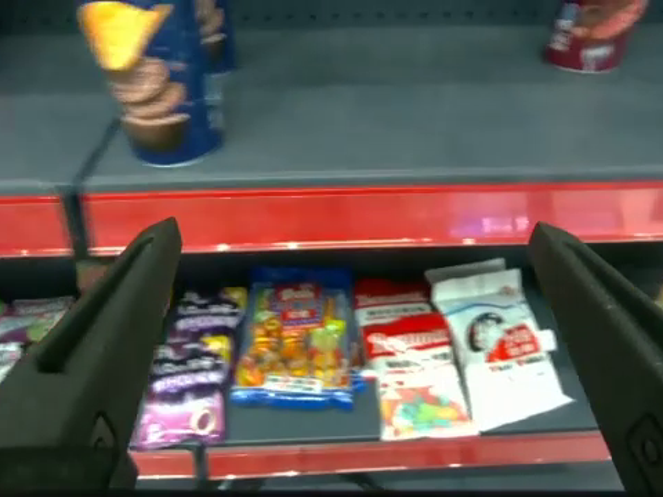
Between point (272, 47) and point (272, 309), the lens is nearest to point (272, 47).
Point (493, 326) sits 657mm from the camera.
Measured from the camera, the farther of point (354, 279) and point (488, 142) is point (354, 279).
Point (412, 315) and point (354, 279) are 124mm apart.
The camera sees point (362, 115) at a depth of 359mm.
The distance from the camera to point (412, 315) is 688mm.
